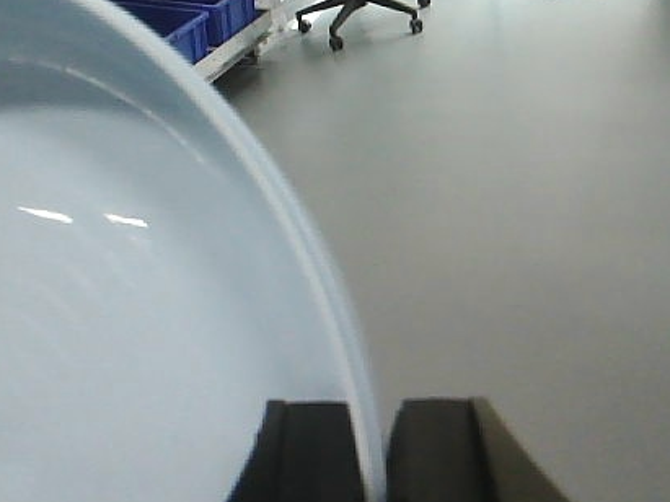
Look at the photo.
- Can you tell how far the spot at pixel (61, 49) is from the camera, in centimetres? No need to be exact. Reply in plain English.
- The spot at pixel (61, 49) appears at a camera distance of 15 centimeters.
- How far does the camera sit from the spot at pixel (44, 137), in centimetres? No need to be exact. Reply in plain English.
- The camera is separated from the spot at pixel (44, 137) by 17 centimeters.
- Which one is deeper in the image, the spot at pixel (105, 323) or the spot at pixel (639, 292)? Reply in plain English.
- Given the spot at pixel (639, 292) and the spot at pixel (105, 323), the farther one from the lens is the spot at pixel (639, 292).
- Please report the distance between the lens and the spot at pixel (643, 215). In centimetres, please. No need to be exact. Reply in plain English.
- The spot at pixel (643, 215) sits 184 centimeters from the camera.
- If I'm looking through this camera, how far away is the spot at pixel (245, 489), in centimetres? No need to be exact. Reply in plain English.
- The depth of the spot at pixel (245, 489) is 9 centimeters.
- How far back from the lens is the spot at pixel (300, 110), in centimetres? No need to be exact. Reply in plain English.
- Seen from the camera, the spot at pixel (300, 110) lies at a depth of 279 centimeters.
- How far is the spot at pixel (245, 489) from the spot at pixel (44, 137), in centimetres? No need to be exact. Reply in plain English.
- Between the spot at pixel (245, 489) and the spot at pixel (44, 137), the distance is 10 centimeters.
